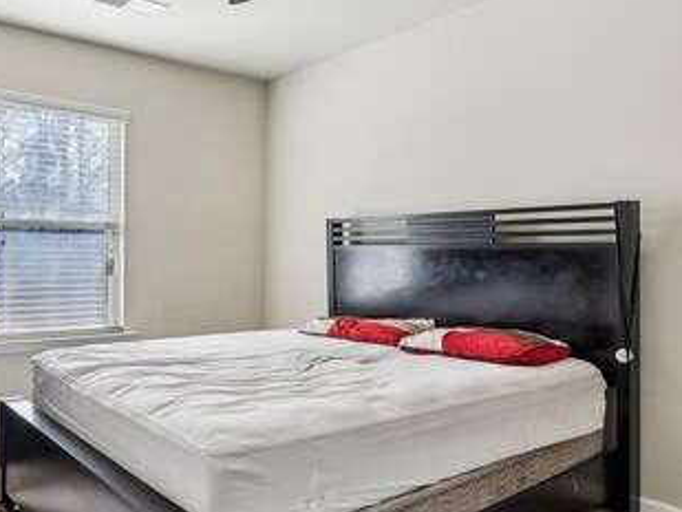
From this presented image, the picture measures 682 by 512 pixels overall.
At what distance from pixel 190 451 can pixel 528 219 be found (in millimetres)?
2307

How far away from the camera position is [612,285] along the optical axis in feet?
9.70

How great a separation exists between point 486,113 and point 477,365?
60.7 inches

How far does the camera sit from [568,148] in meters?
3.29

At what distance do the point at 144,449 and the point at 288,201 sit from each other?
3.22 meters

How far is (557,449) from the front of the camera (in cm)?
256

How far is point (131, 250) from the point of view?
12.7 ft

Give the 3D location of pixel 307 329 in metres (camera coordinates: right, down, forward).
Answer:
(-0.23, 0.45, 3.59)

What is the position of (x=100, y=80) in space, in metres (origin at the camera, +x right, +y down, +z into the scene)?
(-1.61, -1.17, 3.72)

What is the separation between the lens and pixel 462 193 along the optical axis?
3.65 meters

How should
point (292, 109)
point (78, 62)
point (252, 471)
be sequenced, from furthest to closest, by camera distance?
point (292, 109)
point (78, 62)
point (252, 471)

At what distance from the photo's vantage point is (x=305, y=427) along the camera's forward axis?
62.4 inches

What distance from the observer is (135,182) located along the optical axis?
154 inches

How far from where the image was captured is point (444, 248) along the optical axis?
11.6ft

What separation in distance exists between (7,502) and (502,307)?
2582 millimetres

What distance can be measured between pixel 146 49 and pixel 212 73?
0.66 m

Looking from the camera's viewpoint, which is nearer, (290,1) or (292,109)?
(290,1)

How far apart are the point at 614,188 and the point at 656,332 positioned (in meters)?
0.67

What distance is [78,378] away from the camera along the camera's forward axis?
2015 mm

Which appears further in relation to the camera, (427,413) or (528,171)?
(528,171)

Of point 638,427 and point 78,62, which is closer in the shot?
point 638,427

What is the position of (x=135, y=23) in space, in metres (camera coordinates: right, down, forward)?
(-1.25, -1.40, 3.42)

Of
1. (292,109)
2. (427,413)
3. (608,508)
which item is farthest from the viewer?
(292,109)
